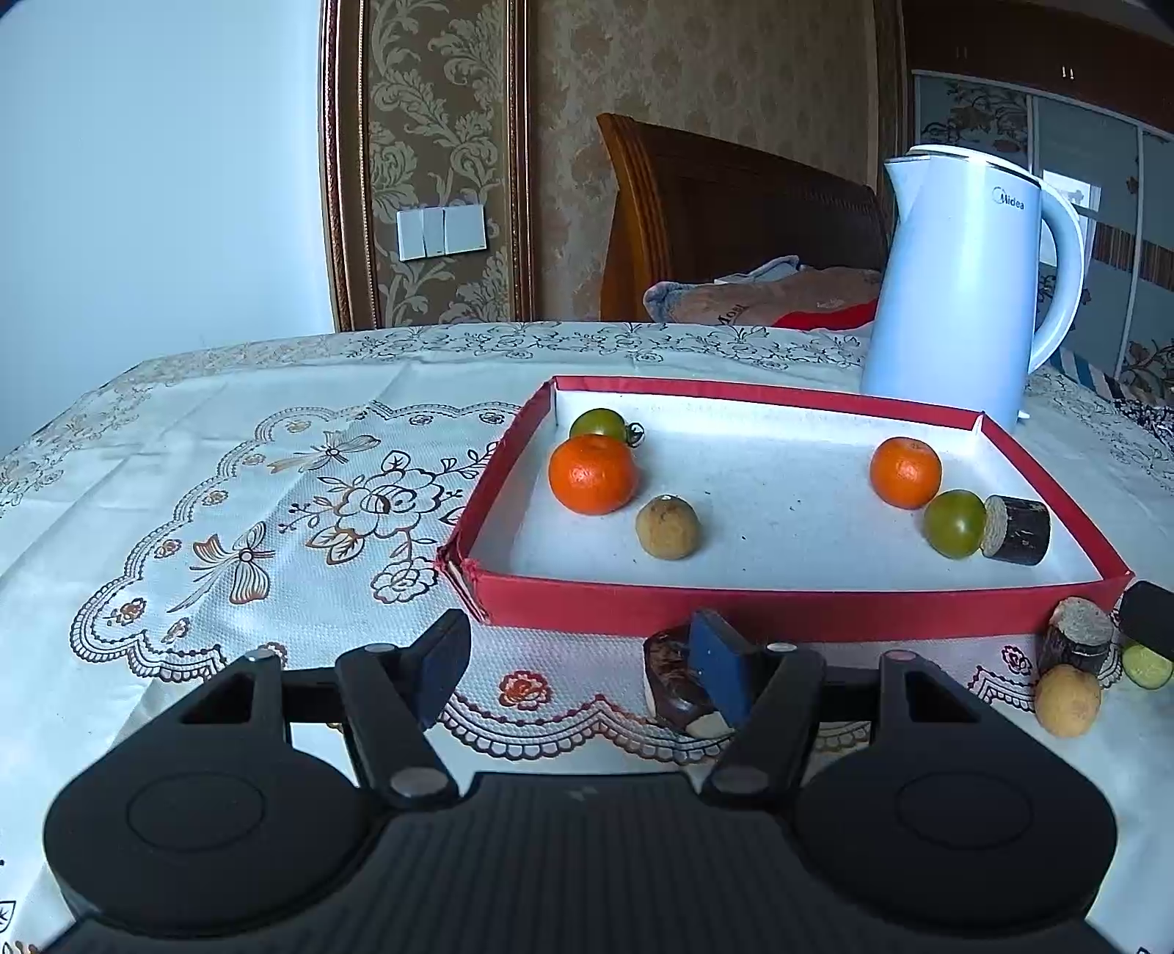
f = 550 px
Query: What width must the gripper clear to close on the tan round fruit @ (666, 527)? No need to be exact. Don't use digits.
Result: twenty-seven millimetres
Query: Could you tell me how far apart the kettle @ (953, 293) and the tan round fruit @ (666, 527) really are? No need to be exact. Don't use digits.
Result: three hundred eight millimetres
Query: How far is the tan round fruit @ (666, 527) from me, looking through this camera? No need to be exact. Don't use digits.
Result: two hundred thirty-three millimetres
